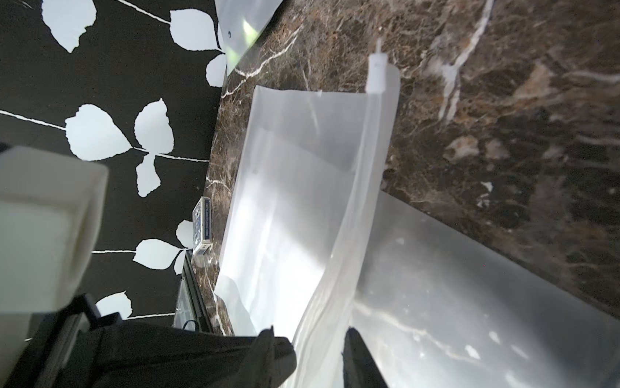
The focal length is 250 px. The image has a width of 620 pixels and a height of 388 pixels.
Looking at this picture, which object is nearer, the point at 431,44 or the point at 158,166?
the point at 431,44

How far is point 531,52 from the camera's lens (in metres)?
0.112

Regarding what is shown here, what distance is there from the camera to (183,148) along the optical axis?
1.751ft

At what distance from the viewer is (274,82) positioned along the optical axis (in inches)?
12.24

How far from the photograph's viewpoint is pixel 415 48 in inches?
6.22

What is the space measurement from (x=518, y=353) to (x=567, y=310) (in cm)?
2.5

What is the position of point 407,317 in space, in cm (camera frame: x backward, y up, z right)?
(-14.4, -6.7, 5.6)

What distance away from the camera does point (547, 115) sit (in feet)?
0.346

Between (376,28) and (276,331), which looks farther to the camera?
(276,331)

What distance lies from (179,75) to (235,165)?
0.256m

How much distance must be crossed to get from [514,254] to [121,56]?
23.66 inches

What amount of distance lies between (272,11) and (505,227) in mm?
306

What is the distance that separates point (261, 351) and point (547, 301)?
11.2 cm

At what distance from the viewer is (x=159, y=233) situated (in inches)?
21.80

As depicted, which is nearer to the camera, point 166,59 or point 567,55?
point 567,55

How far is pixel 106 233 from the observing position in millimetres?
501

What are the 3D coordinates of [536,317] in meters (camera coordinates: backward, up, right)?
(-0.101, -0.047, 0.092)

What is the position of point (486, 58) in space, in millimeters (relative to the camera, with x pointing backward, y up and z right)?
(-126, 63, 88)

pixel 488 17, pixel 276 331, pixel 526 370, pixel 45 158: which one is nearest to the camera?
pixel 45 158

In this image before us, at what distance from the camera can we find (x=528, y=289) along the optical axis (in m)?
0.104

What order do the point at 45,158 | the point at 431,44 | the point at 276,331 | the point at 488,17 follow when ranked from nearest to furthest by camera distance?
the point at 45,158
the point at 488,17
the point at 431,44
the point at 276,331

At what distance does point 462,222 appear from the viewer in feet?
0.414

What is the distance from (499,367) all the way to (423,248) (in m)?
0.056
